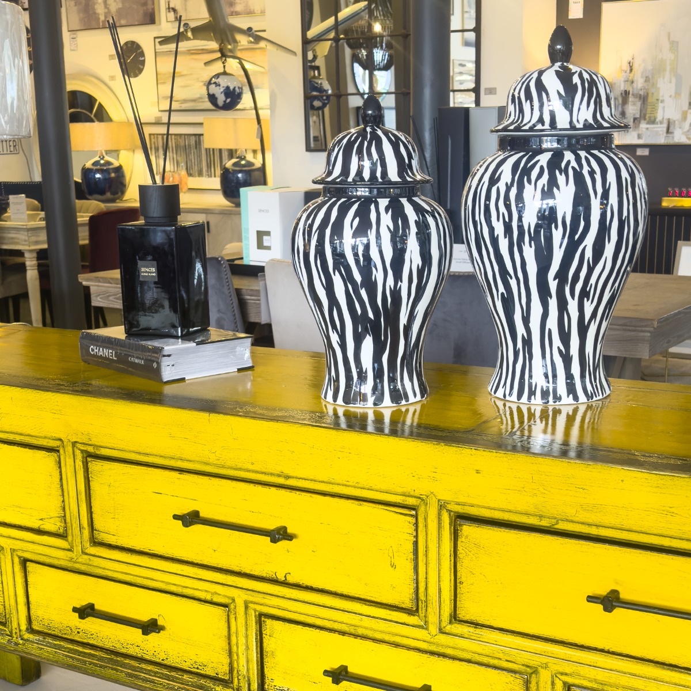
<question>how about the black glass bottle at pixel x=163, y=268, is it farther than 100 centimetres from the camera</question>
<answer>Yes.</answer>
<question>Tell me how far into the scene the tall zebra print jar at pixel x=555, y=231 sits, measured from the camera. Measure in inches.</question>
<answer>79.9 inches.</answer>
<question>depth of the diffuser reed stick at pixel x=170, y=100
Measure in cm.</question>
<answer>214.8 centimetres.</answer>
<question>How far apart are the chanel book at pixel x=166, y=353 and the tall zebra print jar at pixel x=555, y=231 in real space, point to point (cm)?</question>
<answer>71.5 centimetres.</answer>
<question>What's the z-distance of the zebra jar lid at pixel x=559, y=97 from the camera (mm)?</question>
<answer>2045 millimetres.</answer>
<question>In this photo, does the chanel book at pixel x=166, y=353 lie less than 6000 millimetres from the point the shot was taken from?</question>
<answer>Yes.</answer>
